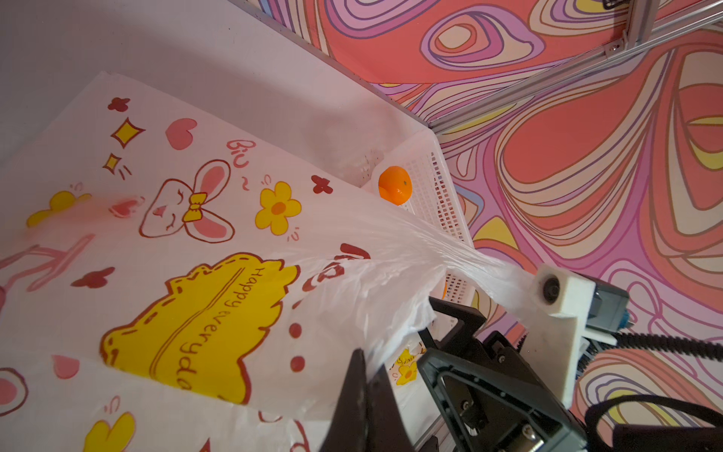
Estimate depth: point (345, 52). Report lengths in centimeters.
That's 50.9 cm.
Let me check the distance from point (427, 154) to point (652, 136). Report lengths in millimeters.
Around 447 mm, point to point.
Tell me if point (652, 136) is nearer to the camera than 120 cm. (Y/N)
Y.
